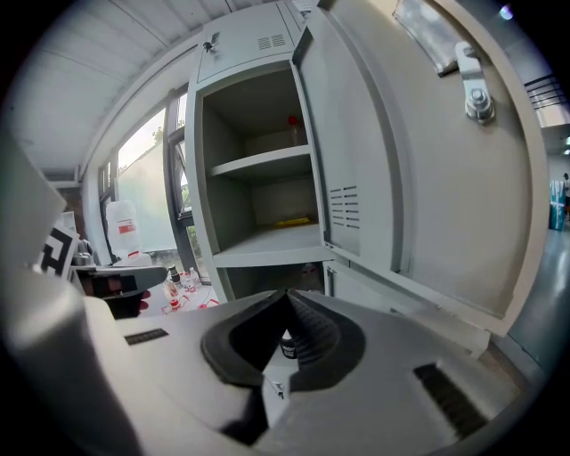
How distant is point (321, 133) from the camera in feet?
0.663

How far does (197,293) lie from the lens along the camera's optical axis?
0.931 meters

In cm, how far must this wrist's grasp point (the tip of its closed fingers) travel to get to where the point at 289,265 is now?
61.0

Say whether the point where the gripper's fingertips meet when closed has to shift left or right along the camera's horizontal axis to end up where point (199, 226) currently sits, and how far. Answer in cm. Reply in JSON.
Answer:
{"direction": "left", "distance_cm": 18.9}

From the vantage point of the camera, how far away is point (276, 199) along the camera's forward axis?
62.5cm

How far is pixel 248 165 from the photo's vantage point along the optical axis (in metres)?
0.290

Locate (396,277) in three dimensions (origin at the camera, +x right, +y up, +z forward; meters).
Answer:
(0.107, -0.051, 0.106)

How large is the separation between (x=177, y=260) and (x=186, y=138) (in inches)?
56.71

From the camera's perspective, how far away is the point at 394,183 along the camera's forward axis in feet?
0.330

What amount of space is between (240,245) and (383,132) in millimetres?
352

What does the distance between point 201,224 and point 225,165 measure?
0.152 m

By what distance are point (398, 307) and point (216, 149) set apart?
501mm

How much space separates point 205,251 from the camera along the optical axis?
28.0 cm

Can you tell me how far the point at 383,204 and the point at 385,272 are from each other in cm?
7.1

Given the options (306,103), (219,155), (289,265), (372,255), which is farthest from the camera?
(289,265)

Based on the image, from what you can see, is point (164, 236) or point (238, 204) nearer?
point (238, 204)

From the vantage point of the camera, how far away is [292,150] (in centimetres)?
27.6

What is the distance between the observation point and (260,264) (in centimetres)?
27.2

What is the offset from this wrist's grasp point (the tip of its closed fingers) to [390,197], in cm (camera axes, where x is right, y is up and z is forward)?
(10.1, 7.9, -0.2)

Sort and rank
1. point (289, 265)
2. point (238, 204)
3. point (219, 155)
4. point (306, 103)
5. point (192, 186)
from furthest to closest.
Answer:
point (289, 265), point (238, 204), point (219, 155), point (192, 186), point (306, 103)

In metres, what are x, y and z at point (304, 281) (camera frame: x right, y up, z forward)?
(0.067, -0.235, 0.531)

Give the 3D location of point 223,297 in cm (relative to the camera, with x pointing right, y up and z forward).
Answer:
(-16.5, -18.3, 30.0)

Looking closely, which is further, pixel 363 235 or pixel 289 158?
pixel 289 158

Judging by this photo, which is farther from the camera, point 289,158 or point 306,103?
point 289,158

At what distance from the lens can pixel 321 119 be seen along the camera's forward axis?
18.7 centimetres

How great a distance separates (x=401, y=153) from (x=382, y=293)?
15.8 centimetres

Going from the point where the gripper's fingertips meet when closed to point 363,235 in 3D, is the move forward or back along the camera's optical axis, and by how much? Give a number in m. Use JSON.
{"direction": "forward", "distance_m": 0.041}
